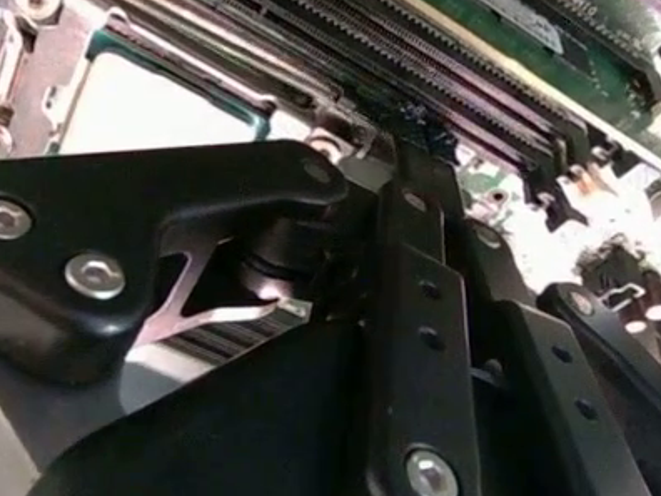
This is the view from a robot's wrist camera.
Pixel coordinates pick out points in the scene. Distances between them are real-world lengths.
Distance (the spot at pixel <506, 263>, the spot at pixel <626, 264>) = 68 mm
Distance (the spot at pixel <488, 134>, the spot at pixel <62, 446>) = 109 mm
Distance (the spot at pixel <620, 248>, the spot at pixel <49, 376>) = 145 mm
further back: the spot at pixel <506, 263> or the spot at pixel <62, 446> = the spot at pixel <506, 263>
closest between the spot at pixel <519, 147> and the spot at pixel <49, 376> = the spot at pixel <49, 376>
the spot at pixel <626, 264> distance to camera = 168 mm
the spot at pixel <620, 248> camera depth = 171 mm
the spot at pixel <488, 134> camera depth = 146 mm
